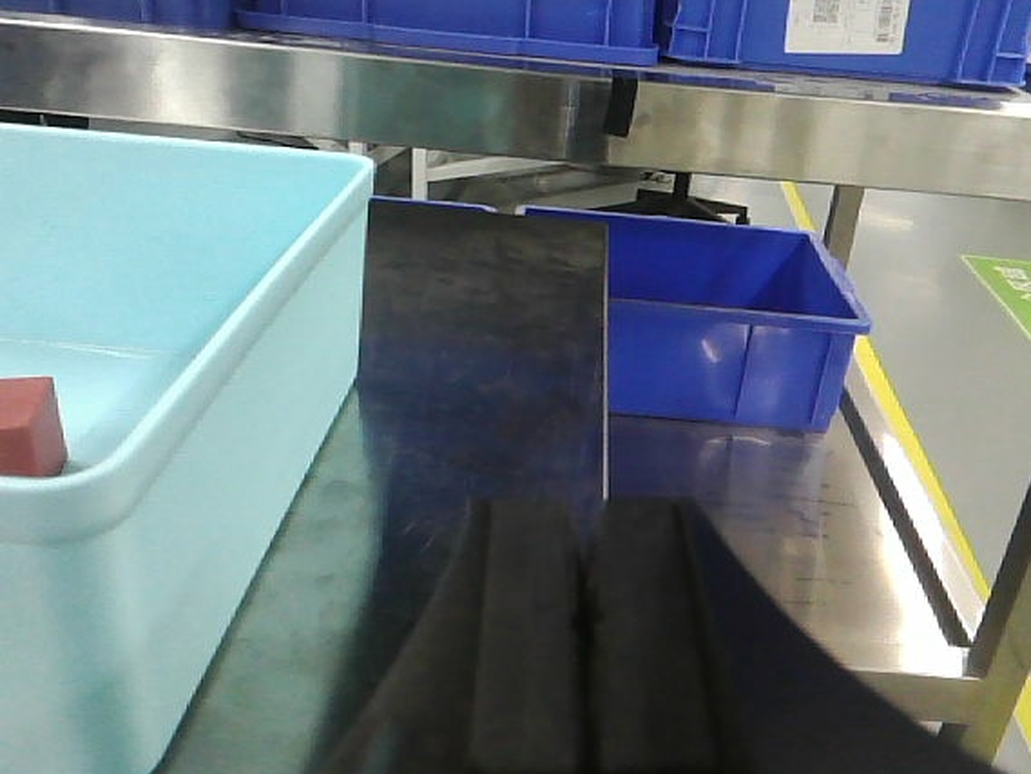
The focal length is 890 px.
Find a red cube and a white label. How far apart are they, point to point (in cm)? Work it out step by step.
Red cube: pixel (33, 426), depth ~ 28.7 cm
White label: pixel (848, 2), depth ~ 72.1 cm
Difference across the image ~ 48.3 cm
Depth difference = 72.1 - 28.7 = 43.4 cm
Straight-line distance = sqrt(difference across the image**2 + depth difference**2) = sqrt(48.3**2 + 43.4**2) = 64.9 cm
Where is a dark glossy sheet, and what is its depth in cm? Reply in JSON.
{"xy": [488, 347], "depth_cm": 44.7}
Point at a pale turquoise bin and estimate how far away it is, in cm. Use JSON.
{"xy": [218, 454], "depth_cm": 23.5}
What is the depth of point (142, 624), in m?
0.201
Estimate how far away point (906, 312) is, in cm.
217.3
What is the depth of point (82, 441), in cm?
34.4
